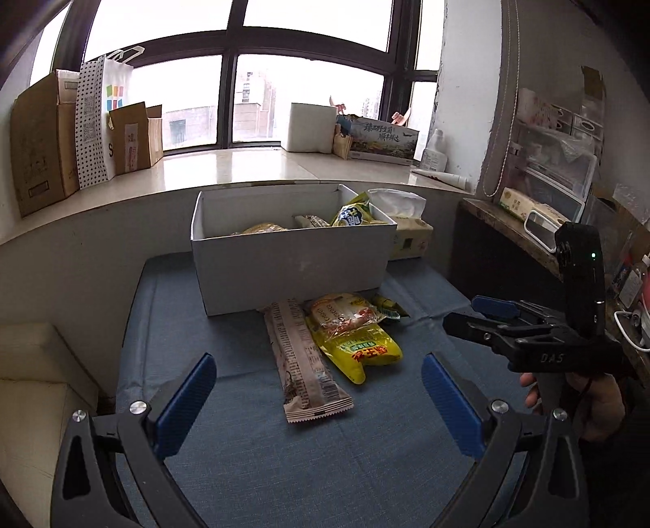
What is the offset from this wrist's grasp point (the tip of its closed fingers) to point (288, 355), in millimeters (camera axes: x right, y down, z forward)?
(-35, 47, 137)

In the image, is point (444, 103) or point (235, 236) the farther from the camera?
point (444, 103)

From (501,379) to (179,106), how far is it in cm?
120.7

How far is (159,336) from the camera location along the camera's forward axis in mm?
284

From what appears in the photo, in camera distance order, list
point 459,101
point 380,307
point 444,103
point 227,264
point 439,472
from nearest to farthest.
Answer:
point 439,472 → point 227,264 → point 380,307 → point 459,101 → point 444,103

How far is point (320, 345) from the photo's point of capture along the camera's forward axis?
1.001ft

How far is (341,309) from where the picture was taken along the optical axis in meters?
0.326

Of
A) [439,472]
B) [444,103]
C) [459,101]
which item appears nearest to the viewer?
[439,472]

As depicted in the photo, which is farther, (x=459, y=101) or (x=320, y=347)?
(x=459, y=101)

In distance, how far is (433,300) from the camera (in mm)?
413

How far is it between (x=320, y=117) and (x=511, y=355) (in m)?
0.860

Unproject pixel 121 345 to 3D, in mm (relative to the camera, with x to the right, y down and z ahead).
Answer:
(-544, 173, 505)

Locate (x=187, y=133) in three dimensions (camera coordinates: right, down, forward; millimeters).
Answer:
(-519, -578, 743)

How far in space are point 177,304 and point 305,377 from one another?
23.3 centimetres

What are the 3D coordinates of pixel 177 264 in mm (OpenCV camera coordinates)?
(-273, -33, 422)

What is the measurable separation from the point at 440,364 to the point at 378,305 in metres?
0.254

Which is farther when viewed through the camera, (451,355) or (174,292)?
(174,292)

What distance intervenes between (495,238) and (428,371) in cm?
105.4

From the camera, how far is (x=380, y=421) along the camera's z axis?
0.773ft

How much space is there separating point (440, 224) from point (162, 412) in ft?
2.583

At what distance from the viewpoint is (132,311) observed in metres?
0.311

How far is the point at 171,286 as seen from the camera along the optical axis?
368mm

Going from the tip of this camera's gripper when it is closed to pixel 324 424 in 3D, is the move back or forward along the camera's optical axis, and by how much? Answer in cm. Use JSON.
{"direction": "forward", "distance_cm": 9.8}

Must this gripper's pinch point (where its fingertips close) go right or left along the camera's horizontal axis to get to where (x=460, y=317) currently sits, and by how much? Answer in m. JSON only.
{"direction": "right", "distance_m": 0.105}

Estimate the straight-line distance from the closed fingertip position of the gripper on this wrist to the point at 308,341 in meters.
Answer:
0.160

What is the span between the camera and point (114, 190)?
397mm

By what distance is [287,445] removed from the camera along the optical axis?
0.206 metres
